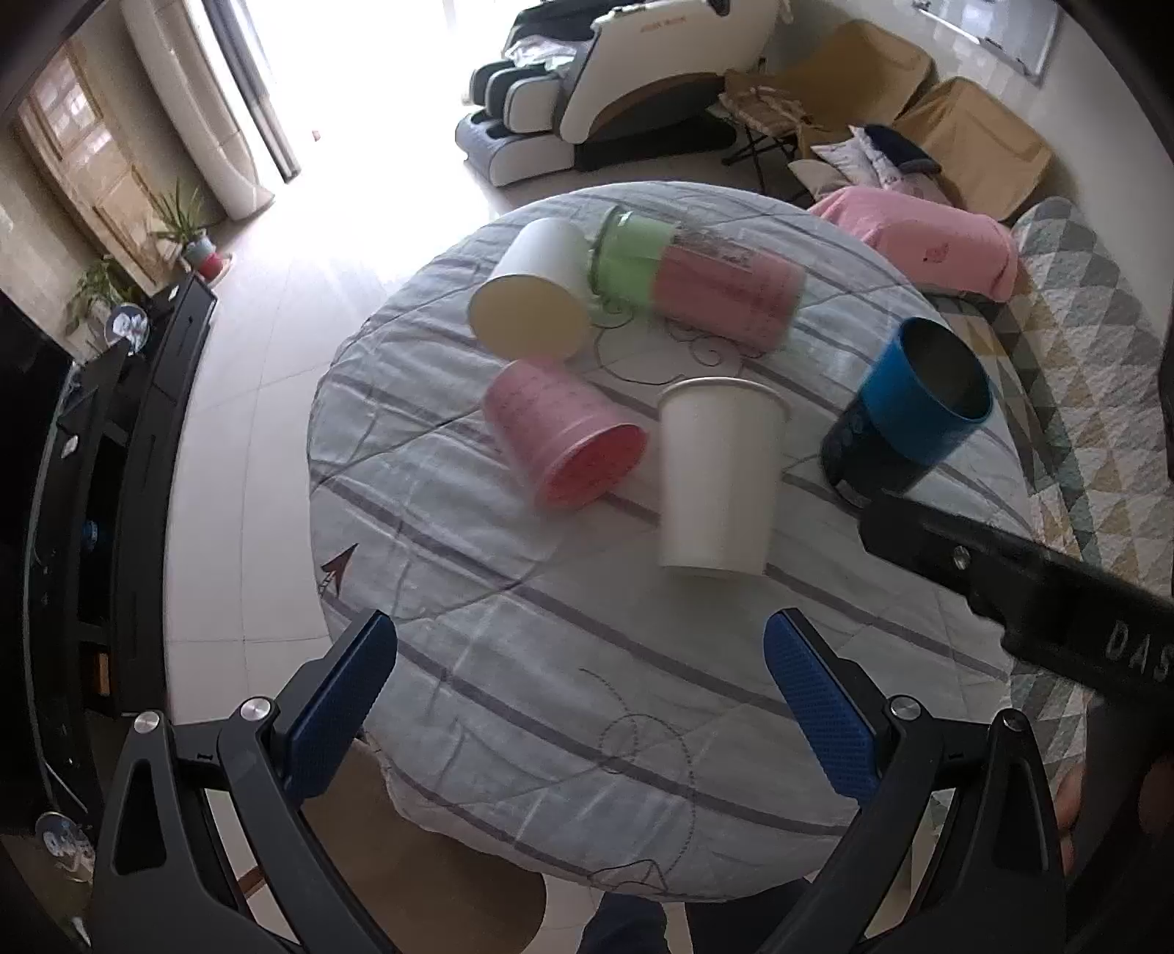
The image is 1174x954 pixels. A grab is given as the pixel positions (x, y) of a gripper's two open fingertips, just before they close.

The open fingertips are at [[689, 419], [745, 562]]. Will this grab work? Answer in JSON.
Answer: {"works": false, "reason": "too_narrow"}

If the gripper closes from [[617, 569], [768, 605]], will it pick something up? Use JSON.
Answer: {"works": false, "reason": "slips"}

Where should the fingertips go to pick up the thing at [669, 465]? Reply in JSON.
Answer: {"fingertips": [[636, 478], [792, 503]]}

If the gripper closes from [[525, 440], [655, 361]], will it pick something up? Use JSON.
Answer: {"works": false, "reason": "finger_hits_object"}

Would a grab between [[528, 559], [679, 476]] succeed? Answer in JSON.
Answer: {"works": false, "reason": "misses"}

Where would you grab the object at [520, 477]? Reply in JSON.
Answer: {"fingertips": [[481, 470], [623, 396]]}

